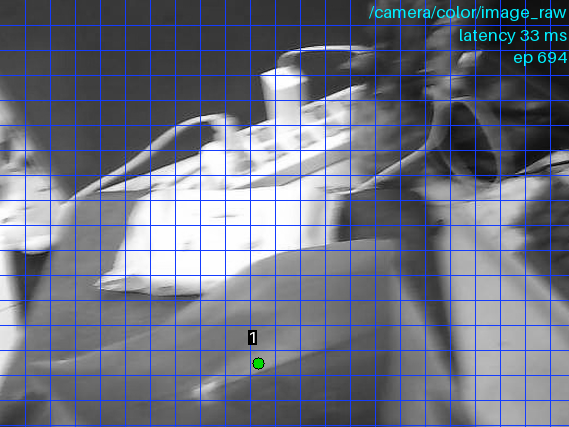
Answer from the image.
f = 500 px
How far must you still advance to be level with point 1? Roughly 10.1 cm
